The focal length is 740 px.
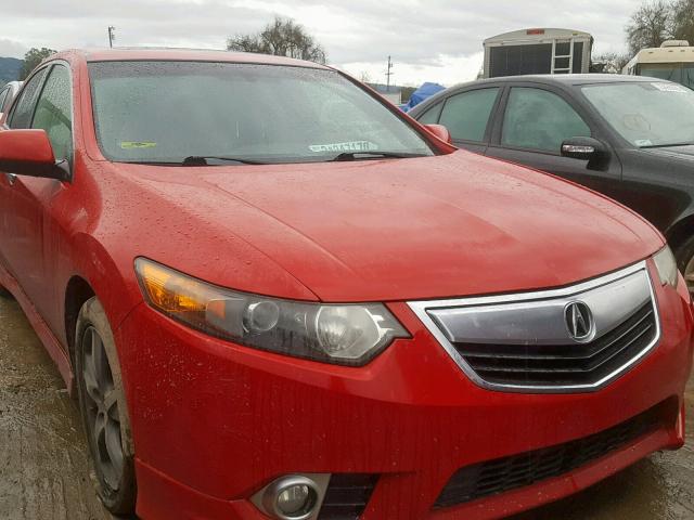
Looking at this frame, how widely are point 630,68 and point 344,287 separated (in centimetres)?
1715

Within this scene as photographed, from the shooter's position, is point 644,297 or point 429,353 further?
point 644,297

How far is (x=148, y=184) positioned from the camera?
229 centimetres

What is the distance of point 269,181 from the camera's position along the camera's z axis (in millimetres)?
2416

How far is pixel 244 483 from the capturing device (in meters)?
1.68

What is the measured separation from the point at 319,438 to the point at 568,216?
110 cm

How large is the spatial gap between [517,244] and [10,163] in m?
1.89

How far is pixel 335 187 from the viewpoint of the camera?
2.37 m

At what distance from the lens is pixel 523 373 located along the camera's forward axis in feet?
5.72

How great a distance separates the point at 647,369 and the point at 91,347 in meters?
1.64

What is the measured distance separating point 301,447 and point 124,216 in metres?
0.93

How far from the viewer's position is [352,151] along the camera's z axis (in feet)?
9.76

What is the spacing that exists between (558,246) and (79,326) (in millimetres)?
1480

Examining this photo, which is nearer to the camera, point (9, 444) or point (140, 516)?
point (140, 516)

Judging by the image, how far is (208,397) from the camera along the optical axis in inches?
66.5

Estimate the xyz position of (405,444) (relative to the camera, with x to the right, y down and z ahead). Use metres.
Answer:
(0.13, 0.41, 1.64)

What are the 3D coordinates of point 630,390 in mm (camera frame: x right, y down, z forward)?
(734, 338, 1908)

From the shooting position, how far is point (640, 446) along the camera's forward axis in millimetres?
2068

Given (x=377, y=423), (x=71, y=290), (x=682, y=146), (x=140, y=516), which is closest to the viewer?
(x=377, y=423)

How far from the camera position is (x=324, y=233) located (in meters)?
1.92

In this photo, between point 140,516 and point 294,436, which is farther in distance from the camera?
point 140,516

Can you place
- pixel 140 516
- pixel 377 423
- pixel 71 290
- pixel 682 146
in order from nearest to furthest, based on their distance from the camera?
1. pixel 377 423
2. pixel 140 516
3. pixel 71 290
4. pixel 682 146

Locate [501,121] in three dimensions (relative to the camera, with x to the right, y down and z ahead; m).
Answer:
(1.14, -1.02, 5.44)
